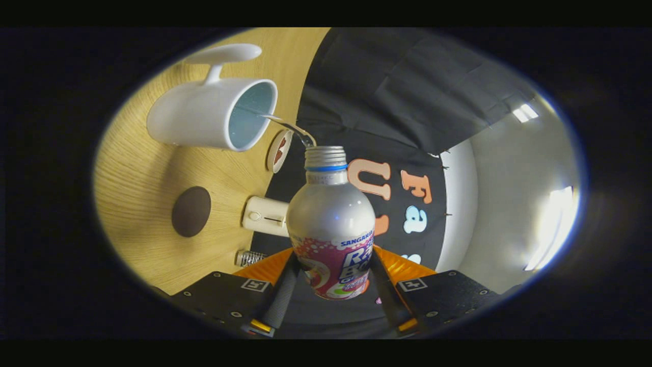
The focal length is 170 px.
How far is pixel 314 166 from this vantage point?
0.102 metres

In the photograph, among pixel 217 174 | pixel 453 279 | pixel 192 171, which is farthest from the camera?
pixel 217 174

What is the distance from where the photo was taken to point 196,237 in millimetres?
229

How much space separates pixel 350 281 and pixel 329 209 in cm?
7.4

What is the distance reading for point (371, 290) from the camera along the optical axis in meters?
0.821

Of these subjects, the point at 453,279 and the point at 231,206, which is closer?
the point at 453,279

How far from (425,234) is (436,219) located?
17.6 centimetres

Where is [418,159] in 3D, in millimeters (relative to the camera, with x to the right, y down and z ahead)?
(683, -271, 1146)

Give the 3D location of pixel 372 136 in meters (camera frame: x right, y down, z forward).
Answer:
(0.281, -0.417, 1.058)

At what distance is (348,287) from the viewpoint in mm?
117

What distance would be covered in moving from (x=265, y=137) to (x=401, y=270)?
0.509 metres

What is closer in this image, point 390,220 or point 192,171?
point 192,171

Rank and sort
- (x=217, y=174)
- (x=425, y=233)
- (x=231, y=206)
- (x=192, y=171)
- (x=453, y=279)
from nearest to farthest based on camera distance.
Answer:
(x=453, y=279), (x=192, y=171), (x=217, y=174), (x=231, y=206), (x=425, y=233)

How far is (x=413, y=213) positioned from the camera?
3.347 ft

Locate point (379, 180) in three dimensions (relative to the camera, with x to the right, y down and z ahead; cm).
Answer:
(30.8, -7.3, 101.4)

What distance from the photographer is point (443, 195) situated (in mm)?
1149

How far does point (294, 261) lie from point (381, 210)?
3.011 ft

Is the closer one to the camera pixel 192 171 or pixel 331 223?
pixel 331 223

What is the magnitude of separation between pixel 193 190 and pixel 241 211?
30.5 cm

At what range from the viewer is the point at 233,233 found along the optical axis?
438mm

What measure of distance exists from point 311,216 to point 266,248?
2.681ft

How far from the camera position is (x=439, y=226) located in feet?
3.481

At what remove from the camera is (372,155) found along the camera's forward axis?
1.035m
